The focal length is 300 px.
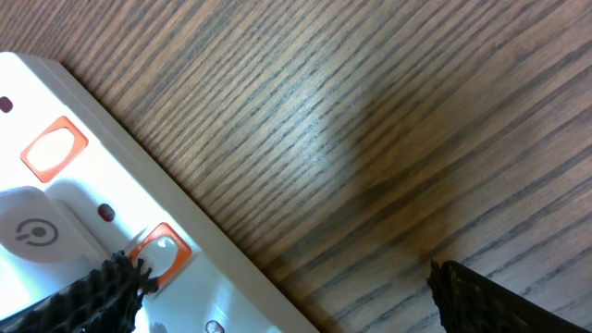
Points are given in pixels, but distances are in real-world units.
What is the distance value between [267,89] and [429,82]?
0.06 metres

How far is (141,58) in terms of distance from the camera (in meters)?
0.12

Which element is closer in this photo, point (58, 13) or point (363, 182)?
point (363, 182)

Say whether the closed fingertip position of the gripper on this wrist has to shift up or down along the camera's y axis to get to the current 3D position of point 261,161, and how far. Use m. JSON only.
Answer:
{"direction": "up", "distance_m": 0.036}

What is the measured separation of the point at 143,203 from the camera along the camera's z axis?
105 mm

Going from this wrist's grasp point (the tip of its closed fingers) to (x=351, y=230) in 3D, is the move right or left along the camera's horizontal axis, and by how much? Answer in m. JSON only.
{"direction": "right", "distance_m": 0.021}

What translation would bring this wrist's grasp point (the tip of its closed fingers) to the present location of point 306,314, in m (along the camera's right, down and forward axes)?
(0.006, 0.024, 0.023)

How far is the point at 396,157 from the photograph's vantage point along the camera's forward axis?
0.10 meters

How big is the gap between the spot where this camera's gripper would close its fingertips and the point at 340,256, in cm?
2.5

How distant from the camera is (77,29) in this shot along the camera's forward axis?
0.413 feet

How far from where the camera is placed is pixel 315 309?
11.7 cm

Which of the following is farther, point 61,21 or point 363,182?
point 61,21

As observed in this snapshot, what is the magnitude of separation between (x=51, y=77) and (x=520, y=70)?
16.6cm

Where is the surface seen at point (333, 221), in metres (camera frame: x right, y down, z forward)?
(0.015, 0.021, 0.111)

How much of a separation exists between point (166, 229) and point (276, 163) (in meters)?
0.04

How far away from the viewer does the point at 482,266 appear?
102 millimetres

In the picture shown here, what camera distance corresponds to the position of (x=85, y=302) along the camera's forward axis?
6.8 cm

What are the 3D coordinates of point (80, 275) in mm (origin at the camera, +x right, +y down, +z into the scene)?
(-61, 31, 84)

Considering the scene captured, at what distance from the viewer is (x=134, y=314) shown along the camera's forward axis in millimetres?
88

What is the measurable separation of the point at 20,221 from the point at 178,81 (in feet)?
0.22

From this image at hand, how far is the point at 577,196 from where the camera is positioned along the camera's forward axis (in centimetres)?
9.3

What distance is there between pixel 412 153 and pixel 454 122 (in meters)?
0.02

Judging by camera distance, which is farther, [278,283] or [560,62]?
[278,283]

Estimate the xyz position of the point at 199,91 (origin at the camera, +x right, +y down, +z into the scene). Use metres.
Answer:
(-0.037, -0.029, 0.117)

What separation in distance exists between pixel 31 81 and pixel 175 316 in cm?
10.0
